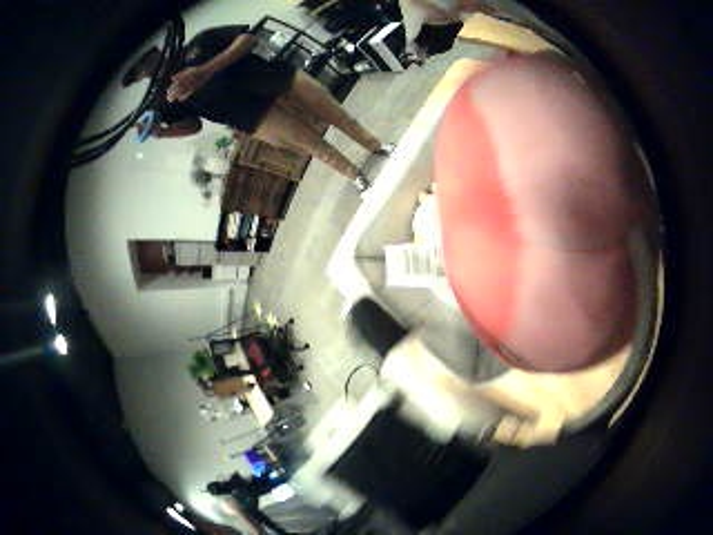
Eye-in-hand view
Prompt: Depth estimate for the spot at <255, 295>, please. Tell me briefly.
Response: The distance from the camera to the spot at <255, 295> is 2.83 m.

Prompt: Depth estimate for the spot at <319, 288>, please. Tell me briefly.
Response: The distance from the camera to the spot at <319, 288> is 1.66 m.

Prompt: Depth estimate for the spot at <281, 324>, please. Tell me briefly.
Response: The distance from the camera to the spot at <281, 324> is 2.20 m.

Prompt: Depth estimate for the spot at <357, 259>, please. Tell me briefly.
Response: The distance from the camera to the spot at <357, 259> is 0.24 m.

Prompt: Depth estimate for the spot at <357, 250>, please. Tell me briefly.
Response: The distance from the camera to the spot at <357, 250> is 0.24 m.

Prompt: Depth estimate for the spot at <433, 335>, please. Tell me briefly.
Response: The distance from the camera to the spot at <433, 335> is 0.18 m.

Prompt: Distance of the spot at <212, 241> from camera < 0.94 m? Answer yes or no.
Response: No.

